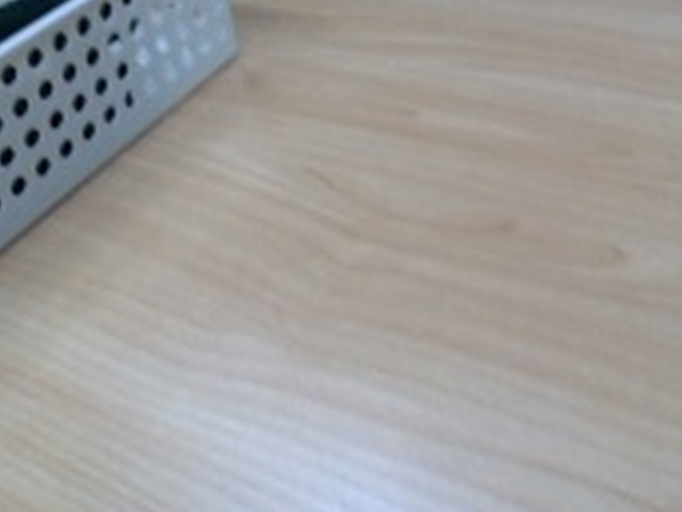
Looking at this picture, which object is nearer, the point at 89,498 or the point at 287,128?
the point at 89,498

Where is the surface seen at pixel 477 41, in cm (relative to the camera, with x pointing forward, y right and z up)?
(45.6, 7.2, 11.4)

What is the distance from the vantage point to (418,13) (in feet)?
1.613

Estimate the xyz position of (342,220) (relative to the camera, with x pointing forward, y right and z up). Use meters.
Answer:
(0.354, 0.000, 0.015)

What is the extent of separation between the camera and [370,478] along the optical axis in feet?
0.846

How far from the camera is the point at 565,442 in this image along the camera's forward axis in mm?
259

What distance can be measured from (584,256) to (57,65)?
0.752 ft

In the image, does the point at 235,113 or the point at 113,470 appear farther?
the point at 235,113

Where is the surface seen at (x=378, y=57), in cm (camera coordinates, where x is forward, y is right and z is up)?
(45.6, 1.9, 10.6)

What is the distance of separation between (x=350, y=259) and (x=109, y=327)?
0.312 ft

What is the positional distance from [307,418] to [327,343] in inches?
1.29

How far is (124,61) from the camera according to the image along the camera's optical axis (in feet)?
1.307

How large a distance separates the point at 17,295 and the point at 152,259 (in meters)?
0.056

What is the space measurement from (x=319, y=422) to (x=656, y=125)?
20.4 cm

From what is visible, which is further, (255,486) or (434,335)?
(434,335)

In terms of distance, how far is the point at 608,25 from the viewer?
1.470ft

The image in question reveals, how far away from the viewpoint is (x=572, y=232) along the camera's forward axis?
330 millimetres

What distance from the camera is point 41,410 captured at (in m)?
0.294

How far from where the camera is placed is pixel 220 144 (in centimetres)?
41.0

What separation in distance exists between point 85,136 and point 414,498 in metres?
0.235

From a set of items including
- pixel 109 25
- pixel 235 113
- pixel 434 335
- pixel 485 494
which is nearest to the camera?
pixel 485 494

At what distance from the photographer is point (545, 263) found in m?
0.318

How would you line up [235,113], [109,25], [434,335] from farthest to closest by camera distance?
[235,113] → [109,25] → [434,335]
